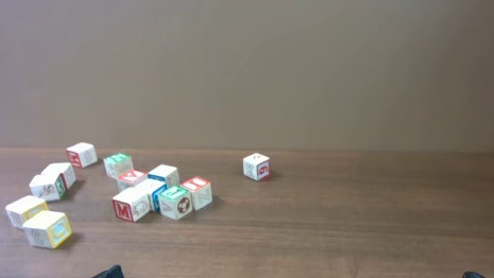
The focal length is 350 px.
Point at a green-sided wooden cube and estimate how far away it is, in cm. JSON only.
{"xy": [174, 196], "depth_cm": 42.9}
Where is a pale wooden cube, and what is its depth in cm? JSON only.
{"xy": [47, 228], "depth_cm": 37.4}
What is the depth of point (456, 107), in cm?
60.6
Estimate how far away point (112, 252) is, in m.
0.379
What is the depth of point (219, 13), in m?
0.545
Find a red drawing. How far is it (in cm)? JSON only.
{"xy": [122, 209], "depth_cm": 42.8}
